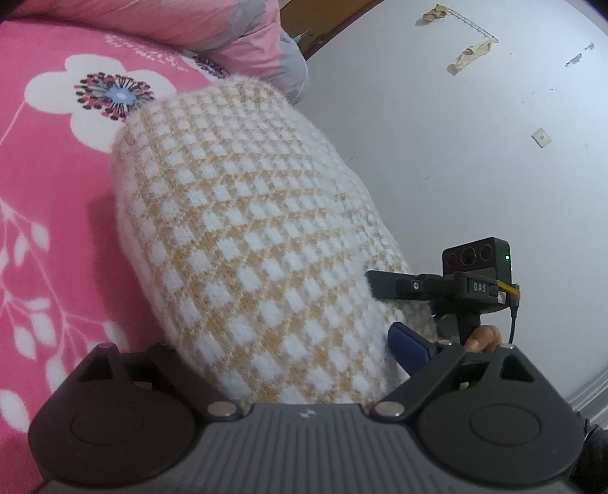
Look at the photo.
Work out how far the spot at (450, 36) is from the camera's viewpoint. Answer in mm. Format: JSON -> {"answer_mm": 1123}
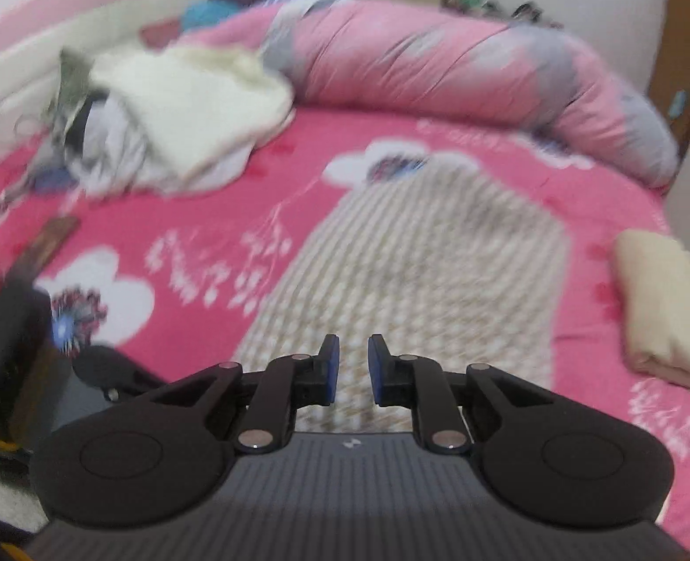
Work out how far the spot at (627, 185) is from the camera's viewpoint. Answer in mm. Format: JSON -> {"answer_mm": 567}
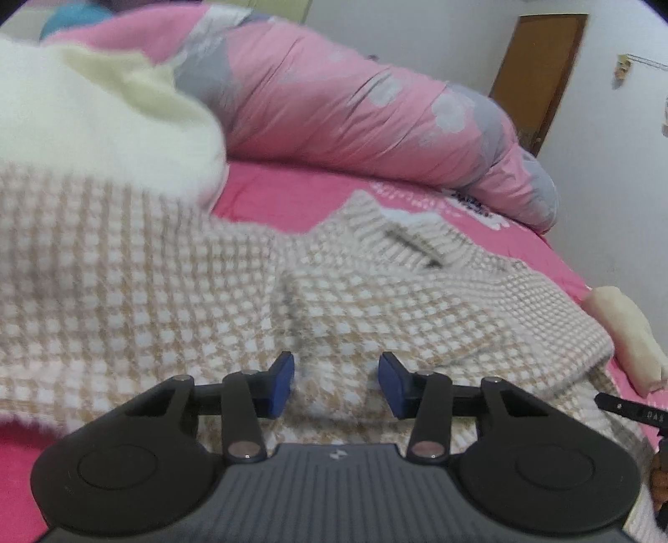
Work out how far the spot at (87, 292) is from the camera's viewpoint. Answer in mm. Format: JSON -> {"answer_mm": 117}
